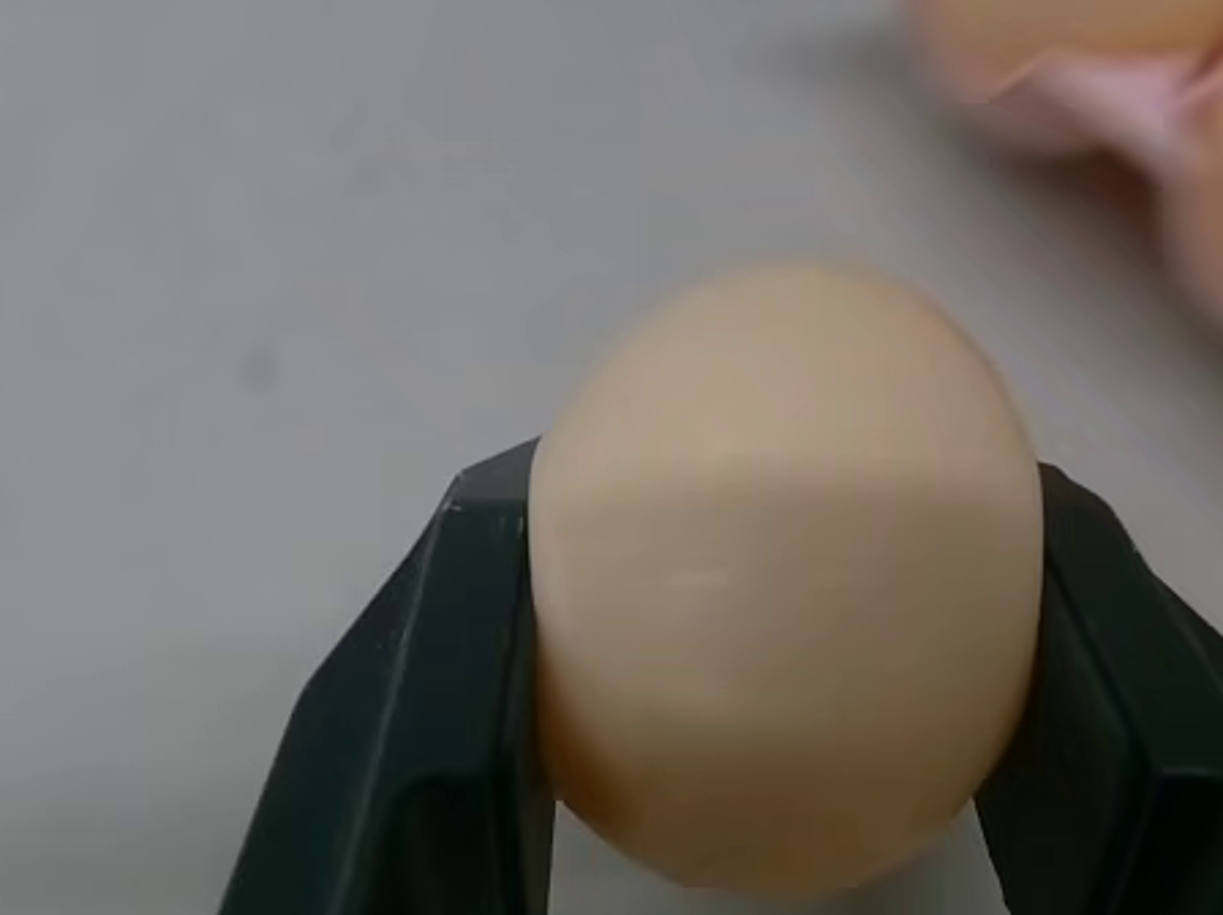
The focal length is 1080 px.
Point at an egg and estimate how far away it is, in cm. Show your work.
Position in the image: (788, 491)
Opposite edges: (532, 580), (1039, 580)
Apparent size = 1039 - 532 = 507 px
Real size ≈ 3.3 cm
Distance from the camera = focal length × real size / apparent size = 1080 × 3.3 / 507 = 7.0 cm
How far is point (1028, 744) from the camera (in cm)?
7.3
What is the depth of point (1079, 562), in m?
0.074
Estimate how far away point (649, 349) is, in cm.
7.7
